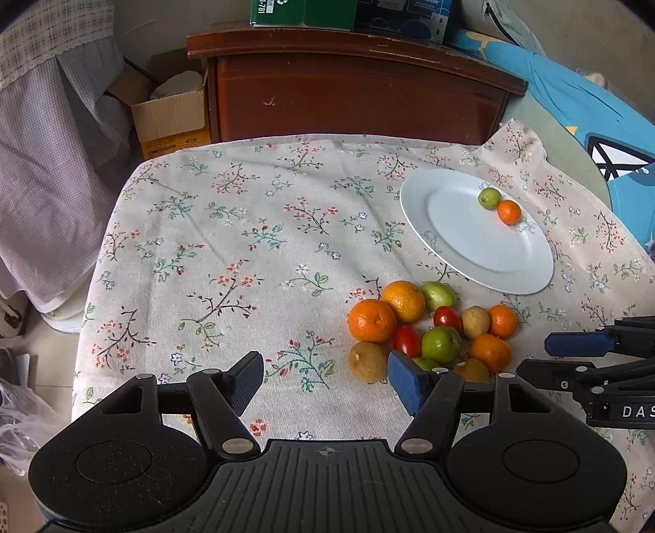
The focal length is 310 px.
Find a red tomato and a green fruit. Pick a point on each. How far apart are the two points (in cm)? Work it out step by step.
Red tomato: pixel (405, 339), depth ≈ 20.7 cm
Green fruit: pixel (442, 343), depth ≈ 19.5 cm
Difference in the image plane ≈ 2.3 cm
Depth difference = 20.7 - 19.5 = 1.2 cm
Total distance = √(difference in the image plane² + depth difference²) = √(2.3² + 1.2²) = 2.6 cm
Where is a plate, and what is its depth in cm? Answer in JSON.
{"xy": [510, 260], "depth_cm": 29.4}
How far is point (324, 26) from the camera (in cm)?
25.1
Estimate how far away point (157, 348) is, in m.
0.20
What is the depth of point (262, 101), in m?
0.32
